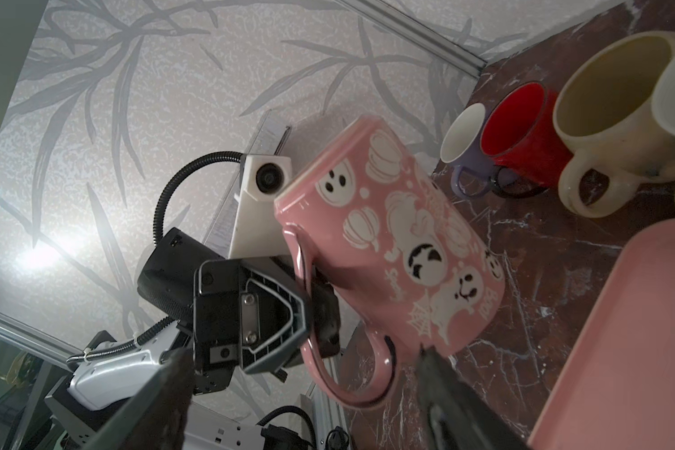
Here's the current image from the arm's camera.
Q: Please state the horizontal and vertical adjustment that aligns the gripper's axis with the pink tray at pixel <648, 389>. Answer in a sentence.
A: It's 0.242 m right and 0.122 m down.
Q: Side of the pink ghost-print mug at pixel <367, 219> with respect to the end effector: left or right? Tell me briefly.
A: Right!
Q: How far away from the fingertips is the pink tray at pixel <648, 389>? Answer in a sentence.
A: I estimate 0.278 m.
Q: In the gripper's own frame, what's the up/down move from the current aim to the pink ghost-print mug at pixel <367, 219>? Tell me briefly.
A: 0.007 m up.
